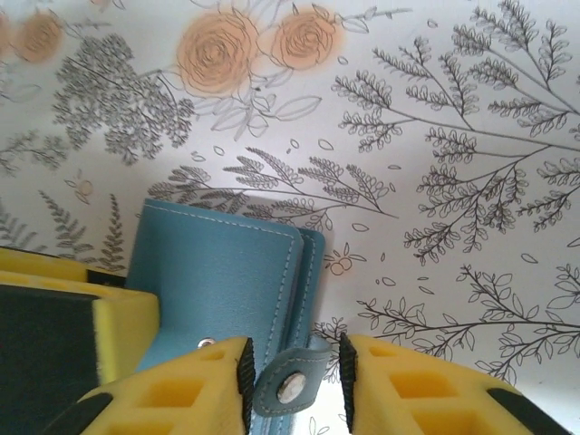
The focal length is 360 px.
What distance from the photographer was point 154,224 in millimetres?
147

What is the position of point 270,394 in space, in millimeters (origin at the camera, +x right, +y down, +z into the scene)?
(-7, 56, 110)

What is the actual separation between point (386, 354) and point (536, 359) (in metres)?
0.082

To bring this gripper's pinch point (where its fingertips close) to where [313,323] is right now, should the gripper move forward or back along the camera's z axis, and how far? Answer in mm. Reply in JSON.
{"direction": "forward", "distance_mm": 49}

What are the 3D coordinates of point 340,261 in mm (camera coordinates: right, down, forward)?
(19, 18, 142)

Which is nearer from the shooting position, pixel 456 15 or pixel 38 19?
pixel 456 15

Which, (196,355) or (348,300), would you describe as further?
(348,300)

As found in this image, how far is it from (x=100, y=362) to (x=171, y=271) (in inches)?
1.73

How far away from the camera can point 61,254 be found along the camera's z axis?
173mm

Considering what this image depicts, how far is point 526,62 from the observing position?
0.132m

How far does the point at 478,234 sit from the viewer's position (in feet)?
0.430

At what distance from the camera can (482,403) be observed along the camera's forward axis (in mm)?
58

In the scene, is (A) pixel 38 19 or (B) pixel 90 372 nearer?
(B) pixel 90 372

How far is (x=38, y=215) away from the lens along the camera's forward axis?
0.586ft

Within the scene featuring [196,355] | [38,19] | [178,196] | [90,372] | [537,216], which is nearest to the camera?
[196,355]

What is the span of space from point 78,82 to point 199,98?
0.071 metres

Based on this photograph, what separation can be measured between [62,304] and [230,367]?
58mm

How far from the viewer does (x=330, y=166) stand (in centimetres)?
14.6

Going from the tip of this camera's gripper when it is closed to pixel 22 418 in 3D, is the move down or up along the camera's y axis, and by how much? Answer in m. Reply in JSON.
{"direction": "down", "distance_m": 0.017}

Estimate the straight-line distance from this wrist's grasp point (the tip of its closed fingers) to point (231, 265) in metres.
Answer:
0.052

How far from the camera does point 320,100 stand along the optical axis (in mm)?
150

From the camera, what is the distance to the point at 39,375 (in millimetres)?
94

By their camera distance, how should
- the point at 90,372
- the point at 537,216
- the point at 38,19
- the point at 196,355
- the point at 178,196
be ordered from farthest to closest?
the point at 38,19 → the point at 178,196 → the point at 537,216 → the point at 90,372 → the point at 196,355

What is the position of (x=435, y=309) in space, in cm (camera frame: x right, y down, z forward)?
(5.4, 3.5, 13.2)

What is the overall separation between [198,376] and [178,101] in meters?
0.133

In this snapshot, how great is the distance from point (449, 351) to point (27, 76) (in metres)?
0.243

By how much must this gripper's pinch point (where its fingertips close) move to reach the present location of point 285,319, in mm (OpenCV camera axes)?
(-4, 2, 37)
